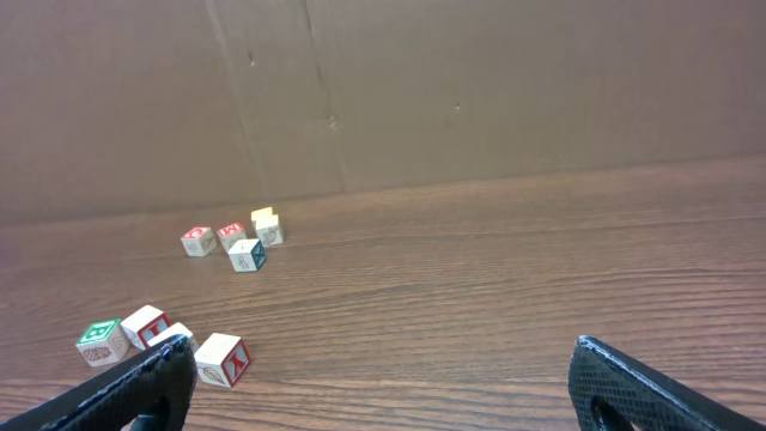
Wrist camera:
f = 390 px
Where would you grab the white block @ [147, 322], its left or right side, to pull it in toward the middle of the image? right
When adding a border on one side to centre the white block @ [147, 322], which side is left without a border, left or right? right
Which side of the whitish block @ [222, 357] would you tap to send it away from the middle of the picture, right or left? right
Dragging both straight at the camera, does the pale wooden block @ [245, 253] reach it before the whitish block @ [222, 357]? no
